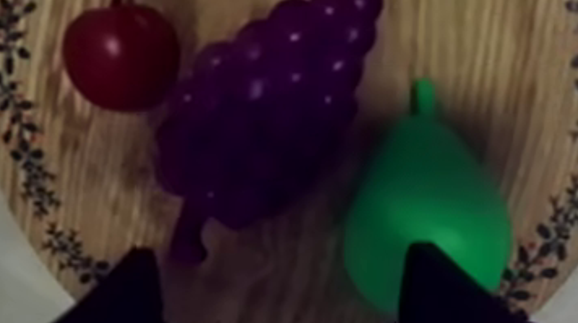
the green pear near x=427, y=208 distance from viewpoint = 23 centimetres.
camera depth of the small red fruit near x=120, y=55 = 26 centimetres.
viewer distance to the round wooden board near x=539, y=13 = 26 centimetres.
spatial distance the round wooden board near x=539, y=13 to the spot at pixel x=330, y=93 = 10 centimetres.
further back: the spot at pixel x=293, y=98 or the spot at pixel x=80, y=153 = The spot at pixel x=80, y=153.
